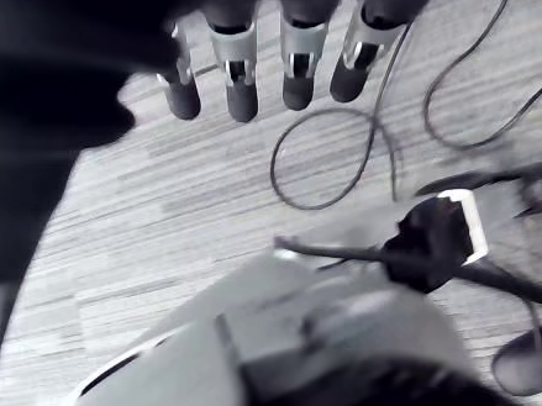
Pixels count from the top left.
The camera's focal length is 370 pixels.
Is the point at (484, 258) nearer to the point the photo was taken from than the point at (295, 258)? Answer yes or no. no
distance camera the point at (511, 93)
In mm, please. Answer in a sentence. I'd estimate 563 millimetres.
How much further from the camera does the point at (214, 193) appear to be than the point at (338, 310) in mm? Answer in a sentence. That's about 525 millimetres.
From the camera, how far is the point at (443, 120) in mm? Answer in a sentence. It's about 585 millimetres away.
